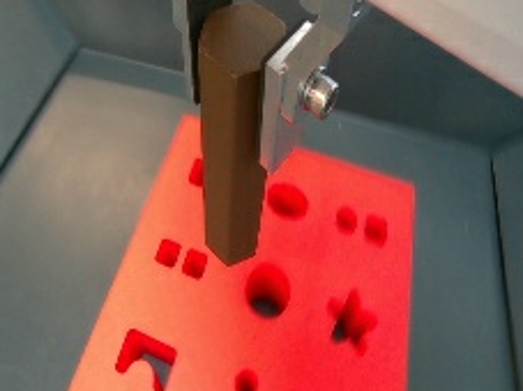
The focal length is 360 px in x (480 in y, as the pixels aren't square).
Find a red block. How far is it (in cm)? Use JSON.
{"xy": [291, 362], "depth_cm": 26.4}
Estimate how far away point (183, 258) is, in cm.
30.5
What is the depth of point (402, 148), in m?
0.412
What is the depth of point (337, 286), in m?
0.288
